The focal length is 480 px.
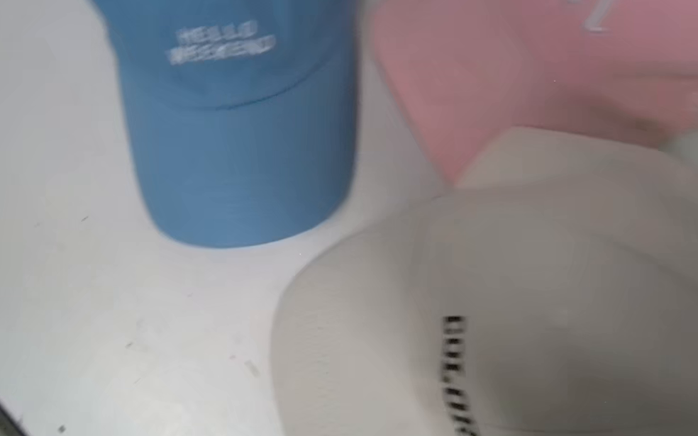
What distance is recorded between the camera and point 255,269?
0.289 meters

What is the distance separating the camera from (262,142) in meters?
0.258

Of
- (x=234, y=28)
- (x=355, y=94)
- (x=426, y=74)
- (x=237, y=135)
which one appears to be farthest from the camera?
(x=355, y=94)

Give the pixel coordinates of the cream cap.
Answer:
[586,377]

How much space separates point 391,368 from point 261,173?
13.1cm

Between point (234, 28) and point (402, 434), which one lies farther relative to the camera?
point (402, 434)

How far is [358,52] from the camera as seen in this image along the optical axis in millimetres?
313

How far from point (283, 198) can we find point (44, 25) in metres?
0.205

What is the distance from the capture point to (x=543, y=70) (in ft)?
0.915

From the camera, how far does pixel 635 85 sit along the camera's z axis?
0.275m

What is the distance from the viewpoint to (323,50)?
26.7cm

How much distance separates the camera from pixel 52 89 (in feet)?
0.948

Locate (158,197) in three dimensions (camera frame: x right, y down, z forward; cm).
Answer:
(-11.5, -1.2, 27.2)

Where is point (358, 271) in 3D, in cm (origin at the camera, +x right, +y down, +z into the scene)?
(0.4, 3.0, 29.6)

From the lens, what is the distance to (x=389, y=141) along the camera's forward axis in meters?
0.309

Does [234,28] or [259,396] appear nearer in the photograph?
[234,28]

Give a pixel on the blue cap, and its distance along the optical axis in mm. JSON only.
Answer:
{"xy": [218, 9], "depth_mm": 216}

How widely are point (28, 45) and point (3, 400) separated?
214 millimetres
